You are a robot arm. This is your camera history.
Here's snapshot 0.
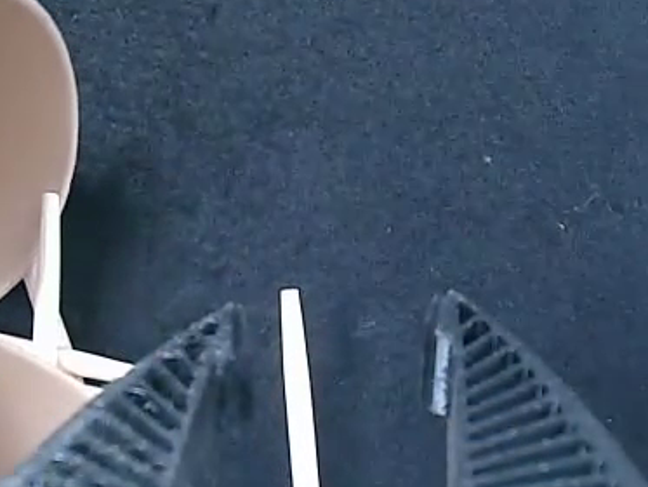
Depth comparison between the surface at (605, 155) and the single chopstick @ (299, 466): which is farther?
the surface at (605, 155)
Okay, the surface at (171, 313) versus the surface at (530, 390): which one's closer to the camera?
the surface at (530, 390)
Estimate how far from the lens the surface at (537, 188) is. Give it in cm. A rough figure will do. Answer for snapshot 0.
22 centimetres
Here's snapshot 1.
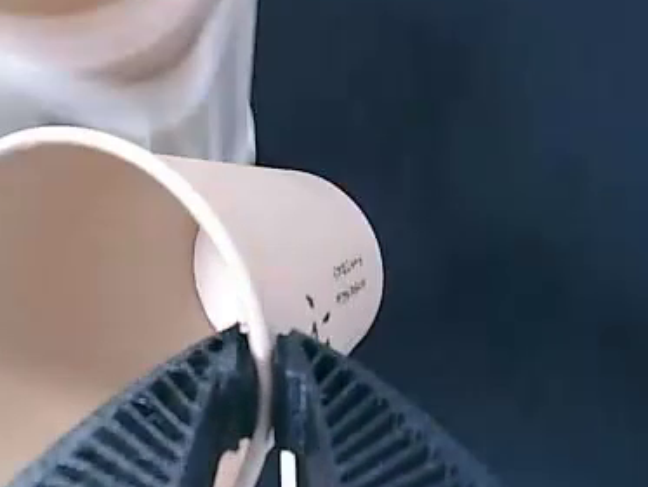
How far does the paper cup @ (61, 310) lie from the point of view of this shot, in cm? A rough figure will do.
19 centimetres
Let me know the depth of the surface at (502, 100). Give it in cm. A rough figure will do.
36 centimetres
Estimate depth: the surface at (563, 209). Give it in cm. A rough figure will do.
35 centimetres
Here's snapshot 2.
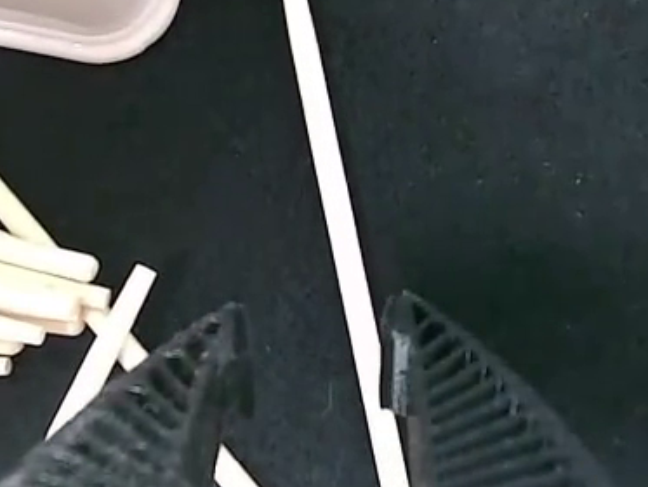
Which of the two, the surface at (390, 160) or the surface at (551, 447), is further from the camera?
the surface at (390, 160)
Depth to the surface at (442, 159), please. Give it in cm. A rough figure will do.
17 centimetres
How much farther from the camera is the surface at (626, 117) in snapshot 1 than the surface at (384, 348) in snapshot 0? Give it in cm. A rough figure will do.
16 centimetres
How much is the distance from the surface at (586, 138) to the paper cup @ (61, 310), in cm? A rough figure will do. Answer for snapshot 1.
26 centimetres
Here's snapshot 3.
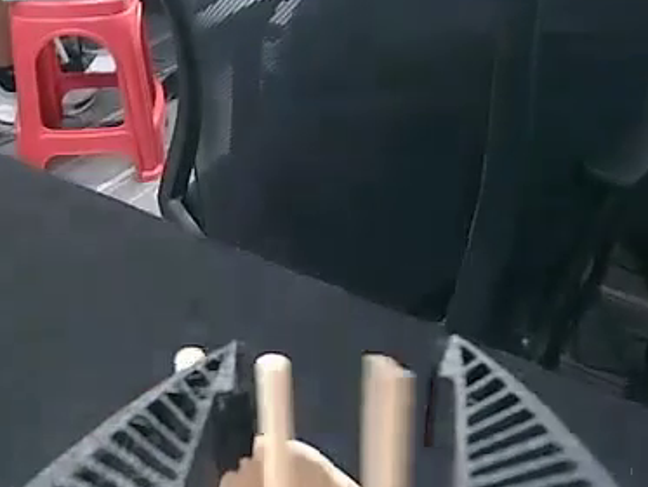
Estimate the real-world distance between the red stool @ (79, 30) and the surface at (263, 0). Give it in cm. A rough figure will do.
95 centimetres
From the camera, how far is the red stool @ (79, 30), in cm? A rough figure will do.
147 centimetres
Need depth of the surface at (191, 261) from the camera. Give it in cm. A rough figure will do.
43 centimetres
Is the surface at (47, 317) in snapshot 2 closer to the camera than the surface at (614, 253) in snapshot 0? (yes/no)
yes
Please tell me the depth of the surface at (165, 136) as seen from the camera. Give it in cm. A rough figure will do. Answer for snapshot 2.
17 centimetres
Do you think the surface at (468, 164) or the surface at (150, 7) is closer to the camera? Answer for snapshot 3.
the surface at (468, 164)
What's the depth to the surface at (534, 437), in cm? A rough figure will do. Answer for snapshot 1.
33 centimetres
